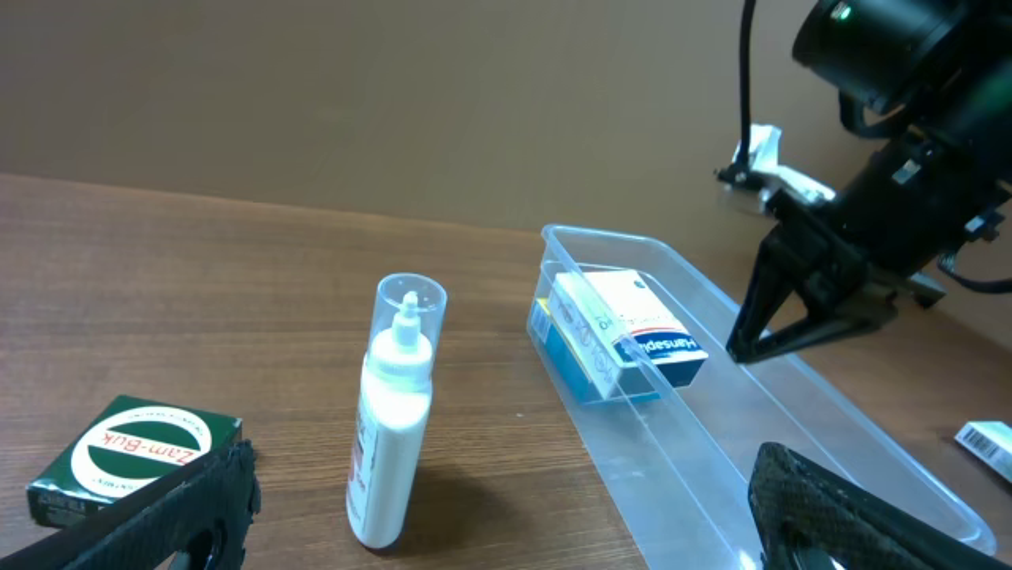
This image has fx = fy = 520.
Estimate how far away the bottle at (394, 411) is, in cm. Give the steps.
True size ~ 2.9 cm
Endpoints: (360, 406), (427, 416)
Size in the image = sqrt((427 - 360)**2 + (416 - 406)**2) = 68 px
Depth = focal length * true size / size in the image = 520 * 2.9 / 68 = 22.2 cm
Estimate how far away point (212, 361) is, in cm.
34.3
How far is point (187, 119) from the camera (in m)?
0.50
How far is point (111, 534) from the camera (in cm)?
6.2
